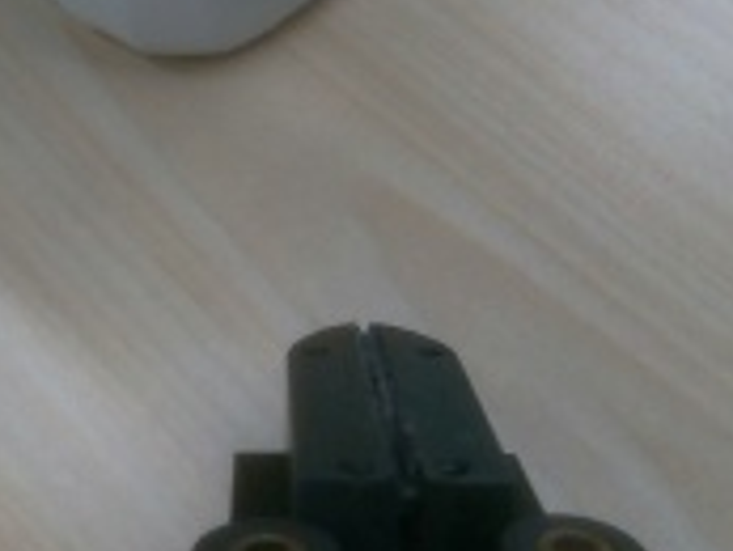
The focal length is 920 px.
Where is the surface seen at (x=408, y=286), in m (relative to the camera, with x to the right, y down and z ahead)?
(0.006, 0.002, 0.137)

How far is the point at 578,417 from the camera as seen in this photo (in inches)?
5.18

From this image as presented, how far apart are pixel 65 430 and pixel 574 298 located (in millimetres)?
76

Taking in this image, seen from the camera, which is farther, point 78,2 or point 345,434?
point 78,2

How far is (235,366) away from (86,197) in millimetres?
35

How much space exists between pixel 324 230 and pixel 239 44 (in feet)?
0.112

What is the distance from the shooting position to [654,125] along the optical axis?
0.518 feet

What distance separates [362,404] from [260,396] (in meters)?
0.040

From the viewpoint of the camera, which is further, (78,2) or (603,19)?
(603,19)

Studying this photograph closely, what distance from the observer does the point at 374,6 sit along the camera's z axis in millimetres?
161

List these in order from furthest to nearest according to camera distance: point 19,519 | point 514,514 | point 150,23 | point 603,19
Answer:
1. point 603,19
2. point 150,23
3. point 19,519
4. point 514,514

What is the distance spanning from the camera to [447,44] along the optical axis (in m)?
0.159

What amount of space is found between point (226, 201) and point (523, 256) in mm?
45

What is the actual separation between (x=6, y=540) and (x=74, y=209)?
0.049 metres

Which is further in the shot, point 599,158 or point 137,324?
point 599,158

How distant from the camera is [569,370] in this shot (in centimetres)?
13.5

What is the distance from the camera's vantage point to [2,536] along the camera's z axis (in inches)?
4.38

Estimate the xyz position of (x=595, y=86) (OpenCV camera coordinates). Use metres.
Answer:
(0.037, -0.031, 0.160)

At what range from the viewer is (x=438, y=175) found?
147 millimetres

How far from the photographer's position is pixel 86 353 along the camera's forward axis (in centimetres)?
12.4

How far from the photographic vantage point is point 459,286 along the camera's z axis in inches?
5.45

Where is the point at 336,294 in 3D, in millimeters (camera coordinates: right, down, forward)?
(-5, 3, 135)

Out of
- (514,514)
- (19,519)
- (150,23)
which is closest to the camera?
(514,514)
